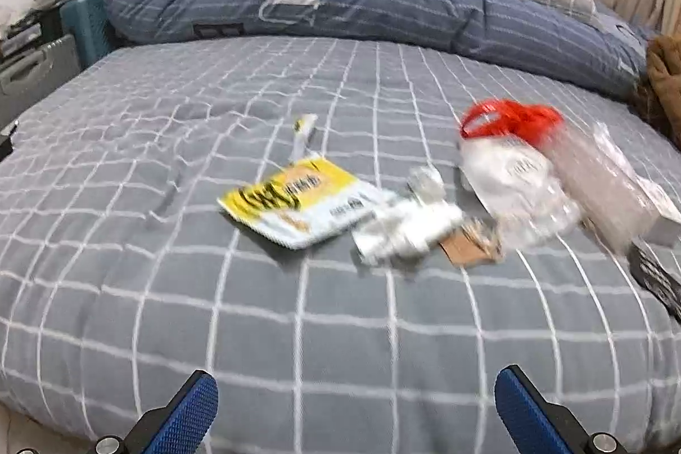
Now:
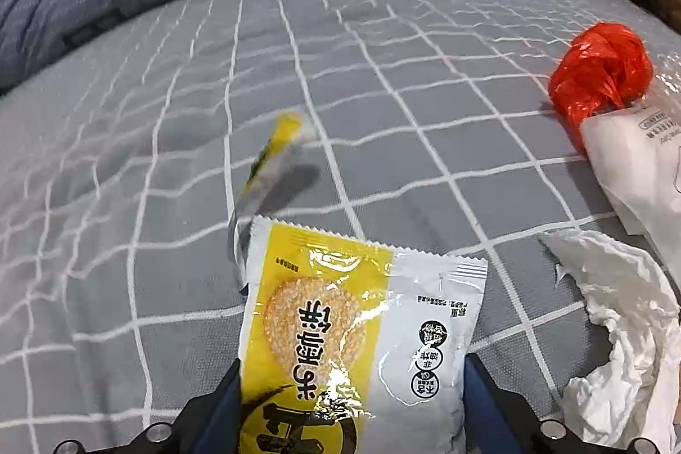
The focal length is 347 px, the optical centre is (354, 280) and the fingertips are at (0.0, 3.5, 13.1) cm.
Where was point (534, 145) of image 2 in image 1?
[435, 154]
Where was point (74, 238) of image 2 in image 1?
[187, 130]
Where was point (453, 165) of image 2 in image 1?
[381, 151]
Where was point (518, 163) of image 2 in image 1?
[418, 157]
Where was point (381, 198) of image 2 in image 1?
[341, 155]
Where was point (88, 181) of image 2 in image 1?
[202, 113]
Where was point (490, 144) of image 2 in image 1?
[410, 148]
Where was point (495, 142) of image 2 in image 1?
[414, 149]
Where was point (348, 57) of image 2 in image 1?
[364, 101]
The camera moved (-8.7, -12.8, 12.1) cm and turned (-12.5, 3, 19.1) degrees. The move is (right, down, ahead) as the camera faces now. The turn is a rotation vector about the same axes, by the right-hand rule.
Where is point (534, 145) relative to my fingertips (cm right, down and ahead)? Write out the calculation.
Same point in image 1: (435, 154)
Lens distortion: too large to triangulate
Depth ≈ 15.5 cm
Right of the camera ≈ 9.5 cm
Down from the camera ≈ -7.1 cm
Offset = (right, down, depth) − fingertips = (9.5, -7.1, 15.5) − (0.0, 3.5, 13.1) = (9.5, -10.6, 2.4) cm
Is that point where the fingertips would close? no
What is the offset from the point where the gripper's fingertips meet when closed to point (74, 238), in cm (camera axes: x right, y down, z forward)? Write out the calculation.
Same point in image 1: (187, 130)
Lens distortion: too large to triangulate
Depth ≈ 14.6 cm
Right of the camera ≈ -15.7 cm
Down from the camera ≈ -2.3 cm
Offset = (right, down, depth) − fingertips = (-15.7, -2.3, 14.6) − (0.0, 3.5, 13.1) = (-15.7, -5.8, 1.5) cm
Is that point where the fingertips would close? no
